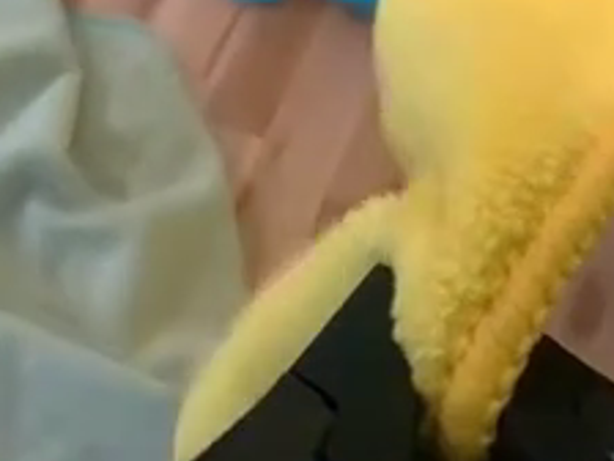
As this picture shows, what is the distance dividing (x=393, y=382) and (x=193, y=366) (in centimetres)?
36.6

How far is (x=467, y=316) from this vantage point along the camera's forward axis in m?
0.081

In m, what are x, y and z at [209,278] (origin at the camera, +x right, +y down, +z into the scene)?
(-0.048, 0.023, 0.451)

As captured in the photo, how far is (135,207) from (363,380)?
395 millimetres

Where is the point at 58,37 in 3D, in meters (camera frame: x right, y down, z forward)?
(-0.133, -0.104, 0.477)

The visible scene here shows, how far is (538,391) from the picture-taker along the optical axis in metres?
0.073

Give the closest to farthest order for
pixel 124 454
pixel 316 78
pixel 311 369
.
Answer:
pixel 311 369 → pixel 124 454 → pixel 316 78

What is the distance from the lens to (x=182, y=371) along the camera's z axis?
42.9 cm

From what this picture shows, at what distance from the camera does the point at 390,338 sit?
0.083 meters

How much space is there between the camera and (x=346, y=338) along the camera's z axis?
0.272 ft

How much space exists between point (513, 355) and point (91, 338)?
0.382 metres

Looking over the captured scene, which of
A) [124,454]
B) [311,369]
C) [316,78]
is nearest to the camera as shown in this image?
[311,369]

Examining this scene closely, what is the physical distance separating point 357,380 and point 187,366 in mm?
365

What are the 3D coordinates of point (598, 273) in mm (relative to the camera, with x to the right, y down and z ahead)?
(158, 23, 475)

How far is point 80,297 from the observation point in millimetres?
443

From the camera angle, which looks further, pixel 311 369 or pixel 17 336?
pixel 17 336

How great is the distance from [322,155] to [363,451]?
432mm

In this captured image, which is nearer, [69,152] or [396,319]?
[396,319]

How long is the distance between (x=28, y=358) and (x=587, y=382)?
39.9 centimetres

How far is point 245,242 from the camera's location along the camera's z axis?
18.68 inches

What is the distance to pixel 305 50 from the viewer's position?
20.12 inches

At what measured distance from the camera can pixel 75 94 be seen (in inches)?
18.62

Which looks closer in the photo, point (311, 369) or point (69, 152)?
point (311, 369)
